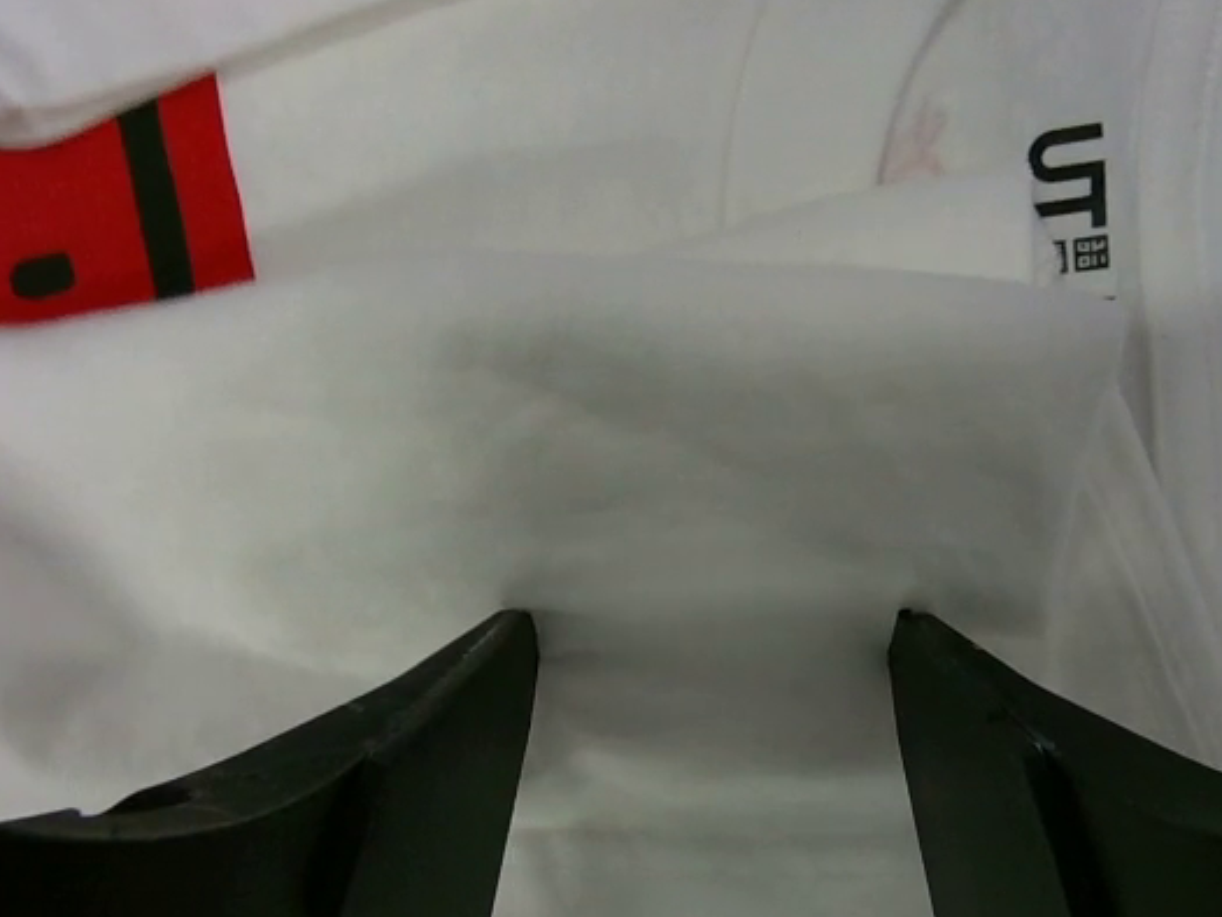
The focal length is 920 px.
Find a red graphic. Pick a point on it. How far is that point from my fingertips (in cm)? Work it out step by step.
Where the fingertips would meet: at (709, 634), depth ≈ 14.9 cm
Red graphic: at (89, 185), depth ≈ 13.7 cm
Forward = object depth - fingertip depth = 13.7 - 14.9 = -1.2 cm
Right of the fingertips ≈ -9.4 cm
Down from the fingertips ≈ -6.9 cm
Total distance = √(forward² + right² + down²) = √((-1.2)² + (-9.4)² + (-6.9)²) = 11.7 cm
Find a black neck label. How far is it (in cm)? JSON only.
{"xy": [1071, 185], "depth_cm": 13.4}
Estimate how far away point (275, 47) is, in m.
0.13
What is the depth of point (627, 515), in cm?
14.0
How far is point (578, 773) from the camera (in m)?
0.15
